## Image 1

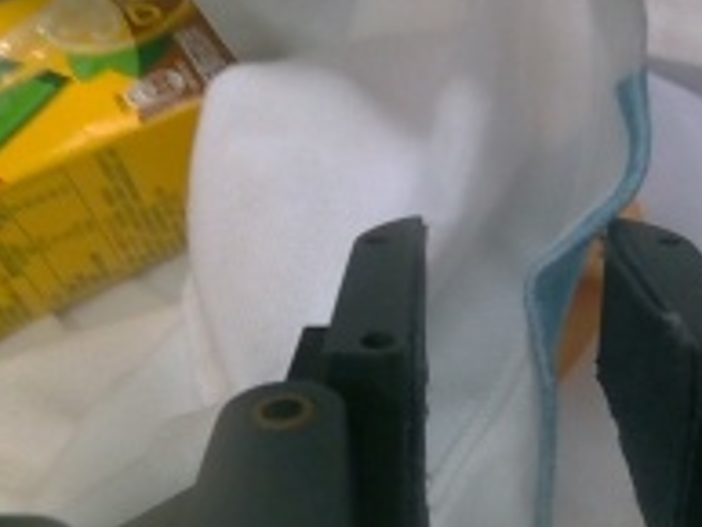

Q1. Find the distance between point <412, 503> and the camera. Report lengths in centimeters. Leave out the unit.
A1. 8

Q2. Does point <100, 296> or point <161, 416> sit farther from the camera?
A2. point <100, 296>

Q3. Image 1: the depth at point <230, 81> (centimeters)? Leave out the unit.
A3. 17

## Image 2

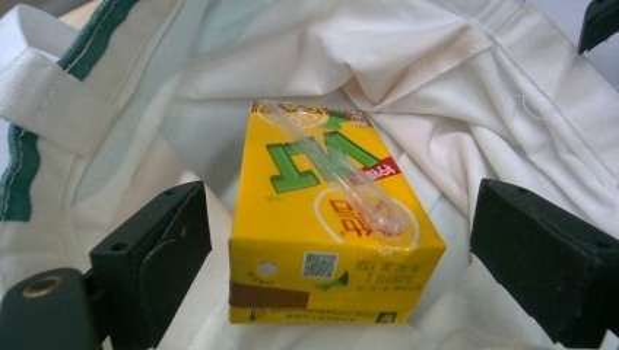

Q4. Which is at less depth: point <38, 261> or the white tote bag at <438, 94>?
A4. point <38, 261>

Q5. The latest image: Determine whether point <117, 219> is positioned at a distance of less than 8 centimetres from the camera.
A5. no

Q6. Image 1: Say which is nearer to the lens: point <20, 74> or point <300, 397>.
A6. point <300, 397>

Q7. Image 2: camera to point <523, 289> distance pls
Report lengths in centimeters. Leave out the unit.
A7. 8

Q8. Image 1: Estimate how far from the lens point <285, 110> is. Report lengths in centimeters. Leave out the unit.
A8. 16

